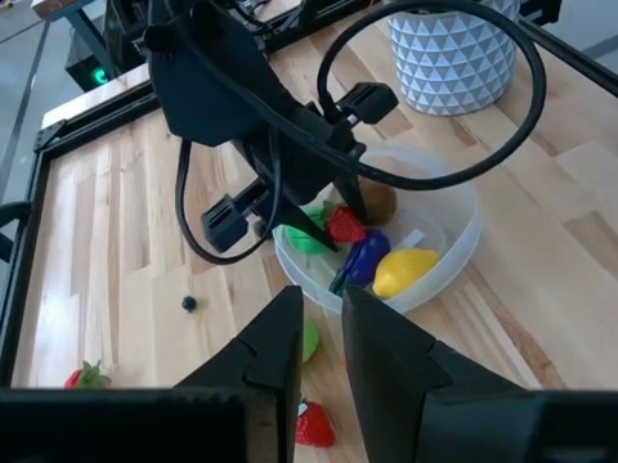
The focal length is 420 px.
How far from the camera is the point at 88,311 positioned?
1.565 feet

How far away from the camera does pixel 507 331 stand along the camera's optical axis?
13.14 inches

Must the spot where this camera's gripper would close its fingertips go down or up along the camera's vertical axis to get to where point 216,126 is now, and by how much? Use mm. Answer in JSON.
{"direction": "up", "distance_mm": 89}

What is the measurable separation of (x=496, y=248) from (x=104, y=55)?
1.674 metres

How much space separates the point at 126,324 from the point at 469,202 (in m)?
0.380

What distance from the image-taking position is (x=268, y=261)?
0.443 m

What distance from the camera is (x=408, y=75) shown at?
474 millimetres

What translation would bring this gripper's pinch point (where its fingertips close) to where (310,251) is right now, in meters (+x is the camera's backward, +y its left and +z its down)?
(-0.274, 0.004, -0.002)

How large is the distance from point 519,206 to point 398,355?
0.374 meters

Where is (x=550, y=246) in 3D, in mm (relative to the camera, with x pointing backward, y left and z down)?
(-364, -206, 13)

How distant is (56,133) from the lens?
2.360ft

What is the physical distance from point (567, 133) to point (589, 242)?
131 millimetres

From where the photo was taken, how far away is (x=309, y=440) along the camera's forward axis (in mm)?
312

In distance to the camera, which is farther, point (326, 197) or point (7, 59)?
point (7, 59)

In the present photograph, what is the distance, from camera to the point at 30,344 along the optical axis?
1.557 ft

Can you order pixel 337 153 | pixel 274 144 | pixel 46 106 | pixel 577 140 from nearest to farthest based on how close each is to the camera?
pixel 337 153
pixel 274 144
pixel 577 140
pixel 46 106

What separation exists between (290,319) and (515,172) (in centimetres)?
40.0

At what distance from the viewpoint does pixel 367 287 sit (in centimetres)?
36.3

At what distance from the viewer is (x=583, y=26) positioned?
177.1cm

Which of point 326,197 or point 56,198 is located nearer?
point 326,197

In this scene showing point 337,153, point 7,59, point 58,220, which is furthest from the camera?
point 7,59

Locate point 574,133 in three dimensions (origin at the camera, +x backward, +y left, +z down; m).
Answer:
(-0.424, -0.264, -0.098)

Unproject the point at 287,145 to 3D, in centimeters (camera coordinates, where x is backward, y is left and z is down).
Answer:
(-29.7, 1.5, -6.1)

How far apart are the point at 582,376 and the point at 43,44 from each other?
4.613 meters

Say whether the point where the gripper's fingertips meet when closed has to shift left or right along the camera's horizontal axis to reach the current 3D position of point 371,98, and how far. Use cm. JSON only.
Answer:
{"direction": "right", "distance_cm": 3.5}

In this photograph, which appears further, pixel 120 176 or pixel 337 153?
pixel 120 176

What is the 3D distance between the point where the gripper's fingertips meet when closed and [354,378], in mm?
22
